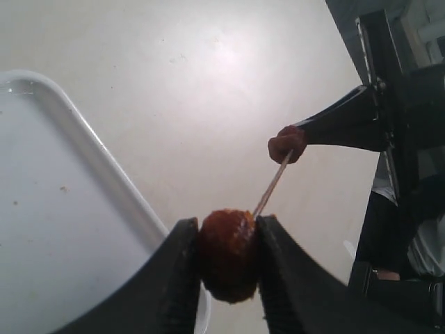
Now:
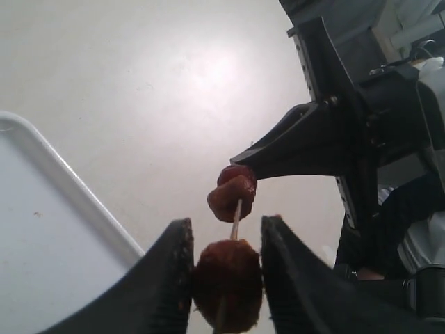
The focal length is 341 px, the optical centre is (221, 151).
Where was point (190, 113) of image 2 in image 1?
[222, 91]
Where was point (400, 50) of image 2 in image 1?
[427, 44]
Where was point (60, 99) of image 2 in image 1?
[92, 63]
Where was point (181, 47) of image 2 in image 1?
[217, 19]
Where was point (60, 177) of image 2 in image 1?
[89, 150]
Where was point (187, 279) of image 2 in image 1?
on the gripper
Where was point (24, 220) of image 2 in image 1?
[50, 195]
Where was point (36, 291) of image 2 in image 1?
[59, 274]
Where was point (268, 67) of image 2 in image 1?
[301, 49]
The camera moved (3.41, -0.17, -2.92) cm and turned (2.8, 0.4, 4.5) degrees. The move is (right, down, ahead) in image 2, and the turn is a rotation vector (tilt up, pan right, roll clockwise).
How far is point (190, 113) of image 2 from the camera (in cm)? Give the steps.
In image 1: (222, 91)
Lens distortion: small
Without the rotation = (222, 91) rotated by (-2.8, -0.4, -4.5) degrees = (216, 108)
Shift in x = 216 - 190 = 26 px
Pixels from centre = 216 - 221 = -5 px
Depth = (focal length · move right - pixels from centre · move ahead) / shift = (341 · 3.41 - (-5) · (-2.92)) / 26 = (1162.81 - 14.6) / 26 = 1148.21 / 26 = 44.2 cm
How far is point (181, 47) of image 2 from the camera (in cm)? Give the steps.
In image 1: (217, 19)
Lens distortion: small
Without the rotation = (217, 19) rotated by (-2.8, -0.4, -4.5) degrees = (205, 39)
Shift in x = 205 - 181 = 24 px
Pixels from centre = 205 - 221 = -16 px
Depth = (focal length · move right - pixels from centre · move ahead) / shift = (341 · 3.41 - (-16) · (-2.92)) / 24 = (1162.81 - 46.72) / 24 = 1116.09 / 24 = 46.5 cm
